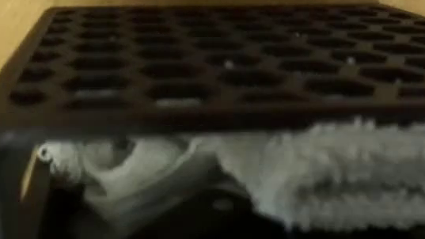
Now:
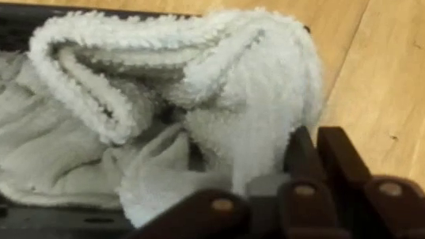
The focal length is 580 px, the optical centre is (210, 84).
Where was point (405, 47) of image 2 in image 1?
out of view
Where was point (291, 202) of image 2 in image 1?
on the gripper
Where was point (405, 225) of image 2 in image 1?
on the gripper
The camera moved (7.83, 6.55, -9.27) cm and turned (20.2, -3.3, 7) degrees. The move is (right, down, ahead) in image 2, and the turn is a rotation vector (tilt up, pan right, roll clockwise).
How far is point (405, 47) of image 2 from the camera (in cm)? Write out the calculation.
Same point in image 1: out of view, so can't triangulate
Depth: about 33.9 cm
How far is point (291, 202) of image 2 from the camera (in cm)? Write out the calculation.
Same point in image 1: it moves with the camera, so can't triangulate
Depth: about 12.3 cm
